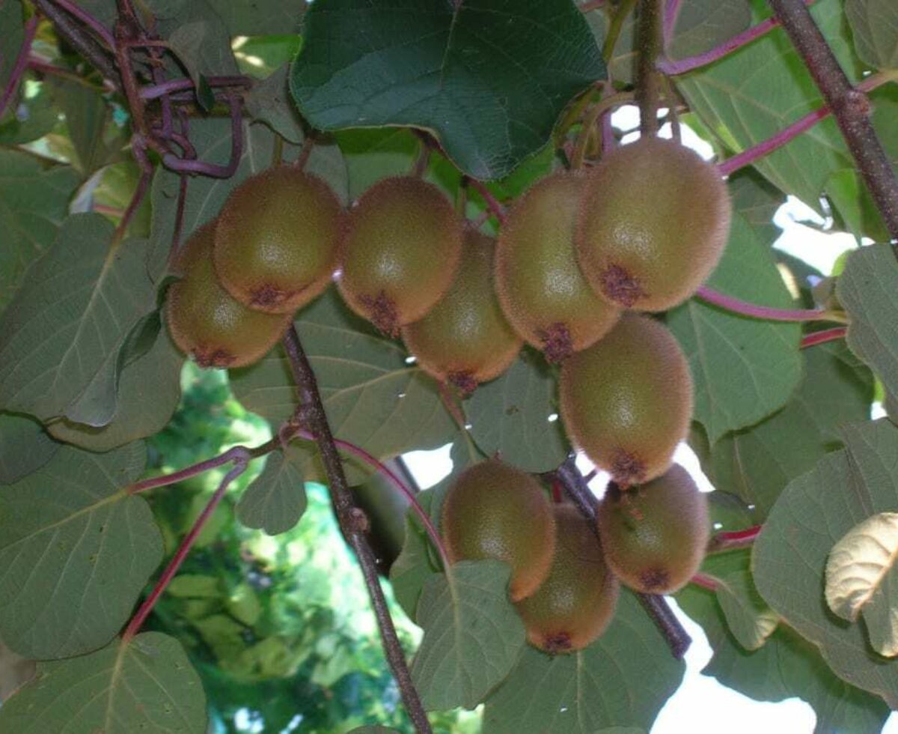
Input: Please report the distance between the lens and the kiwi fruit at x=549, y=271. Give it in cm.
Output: 59.0 cm
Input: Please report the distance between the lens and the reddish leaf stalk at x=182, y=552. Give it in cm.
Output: 70.9 cm
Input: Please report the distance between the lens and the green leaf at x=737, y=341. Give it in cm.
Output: 71.1 cm
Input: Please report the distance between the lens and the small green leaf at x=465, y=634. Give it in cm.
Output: 67.2 cm
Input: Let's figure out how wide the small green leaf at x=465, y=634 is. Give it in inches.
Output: 1.5 in
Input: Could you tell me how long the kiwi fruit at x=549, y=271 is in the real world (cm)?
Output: 5.9 cm
